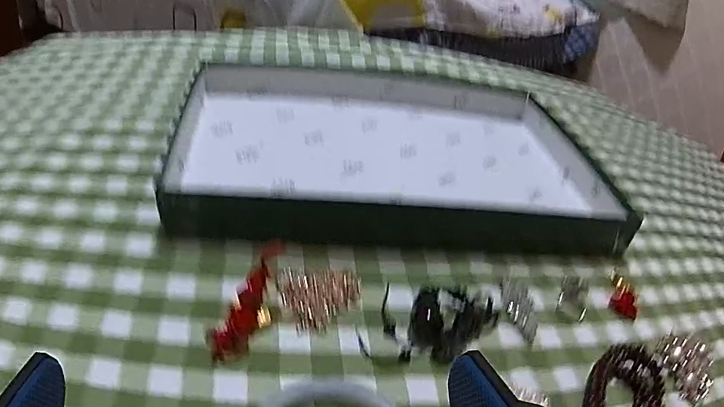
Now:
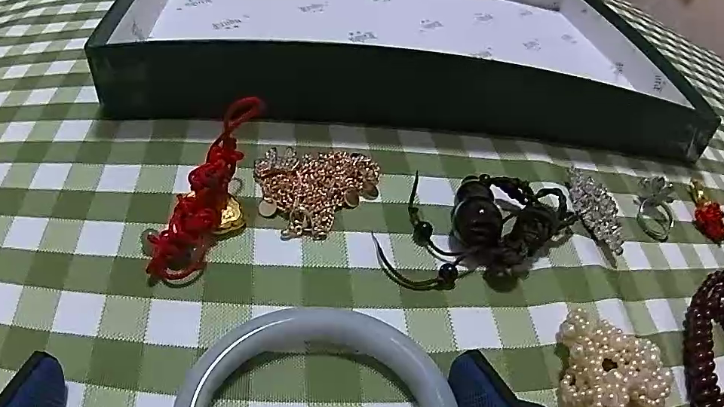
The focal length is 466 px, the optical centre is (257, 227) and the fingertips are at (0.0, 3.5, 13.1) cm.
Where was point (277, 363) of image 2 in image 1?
out of view
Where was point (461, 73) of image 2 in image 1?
[422, 213]
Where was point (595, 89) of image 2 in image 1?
[528, 217]
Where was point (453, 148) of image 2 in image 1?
[417, 262]
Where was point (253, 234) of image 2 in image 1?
[278, 330]
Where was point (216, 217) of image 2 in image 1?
[255, 321]
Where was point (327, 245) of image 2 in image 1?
[326, 337]
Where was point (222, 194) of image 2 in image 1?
[259, 305]
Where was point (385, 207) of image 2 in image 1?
[365, 311]
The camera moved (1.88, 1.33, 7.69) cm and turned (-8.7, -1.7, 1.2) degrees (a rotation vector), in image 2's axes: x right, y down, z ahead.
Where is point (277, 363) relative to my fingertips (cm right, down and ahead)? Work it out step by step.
In image 1: out of view, so can't triangulate
Depth ≈ 11.7 cm
Right of the camera = (x - centre x) × depth / focal length = (277 - 257) × 11.7 / 466 = 0.5 cm
Down from the camera = (y - centre y) × depth / focal length = (363 - 227) × 11.7 / 466 = 3.4 cm
Offset = (right, down, depth) - fingertips = (0.5, 3.4, 11.7) - (0.0, 3.5, 13.1) = (0.5, -0.1, -1.4) cm
Would the fingertips close on that exact spot? yes
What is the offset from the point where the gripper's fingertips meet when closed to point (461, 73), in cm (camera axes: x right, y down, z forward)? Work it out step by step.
In image 1: (422, 213)
Lens distortion: too large to triangulate
Depth ≈ 16.2 cm
Right of the camera ≈ 7.9 cm
Down from the camera ≈ -6.0 cm
Offset = (right, down, depth) - fingertips = (7.9, -6.0, 16.2) - (0.0, 3.5, 13.1) = (7.9, -9.5, 3.1) cm
Would the fingertips close on that exact spot? no
